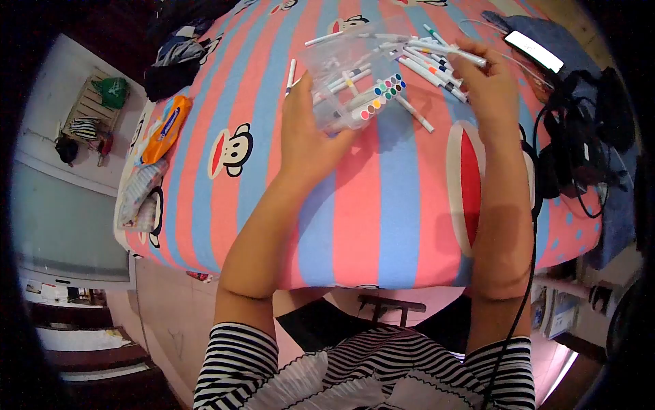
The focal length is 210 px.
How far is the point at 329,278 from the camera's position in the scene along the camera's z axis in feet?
0.985

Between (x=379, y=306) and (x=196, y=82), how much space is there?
1.036m

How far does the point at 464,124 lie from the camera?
0.249 m

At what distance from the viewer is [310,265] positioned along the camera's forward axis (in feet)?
0.976

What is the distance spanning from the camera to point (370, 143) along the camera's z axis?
0.283m

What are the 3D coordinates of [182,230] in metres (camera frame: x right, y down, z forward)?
(-0.304, 0.054, 0.356)

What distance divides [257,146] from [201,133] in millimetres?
174

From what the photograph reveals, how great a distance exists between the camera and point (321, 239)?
288 millimetres

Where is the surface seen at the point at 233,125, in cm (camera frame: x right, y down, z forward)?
(-19.0, -15.7, 36.7)

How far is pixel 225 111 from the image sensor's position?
379 mm

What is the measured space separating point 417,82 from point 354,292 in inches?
33.60

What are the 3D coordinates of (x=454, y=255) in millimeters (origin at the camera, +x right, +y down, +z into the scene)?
(170, 69, 244)

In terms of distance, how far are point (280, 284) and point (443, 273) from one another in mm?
252

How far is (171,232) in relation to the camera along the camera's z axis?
368 millimetres

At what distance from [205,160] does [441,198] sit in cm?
41.9

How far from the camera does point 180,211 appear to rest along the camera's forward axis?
35.9 centimetres

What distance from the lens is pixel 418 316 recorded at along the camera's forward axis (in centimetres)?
71.9

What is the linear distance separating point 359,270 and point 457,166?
7.93 inches
